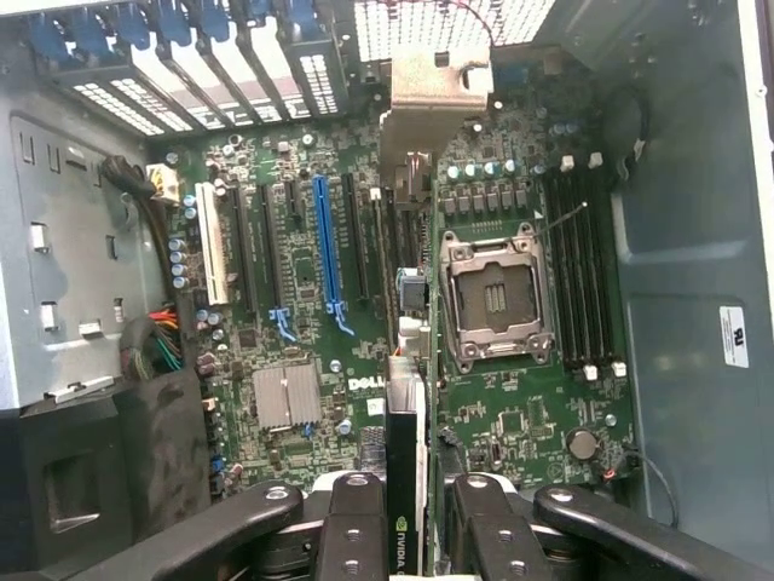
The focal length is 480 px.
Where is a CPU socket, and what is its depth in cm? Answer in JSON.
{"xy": [492, 279], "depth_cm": 34.3}
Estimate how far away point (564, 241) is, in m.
0.344
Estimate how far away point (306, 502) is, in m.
0.103
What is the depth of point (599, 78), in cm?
33.7
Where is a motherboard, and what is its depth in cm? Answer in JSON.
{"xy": [296, 257], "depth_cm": 34.6}
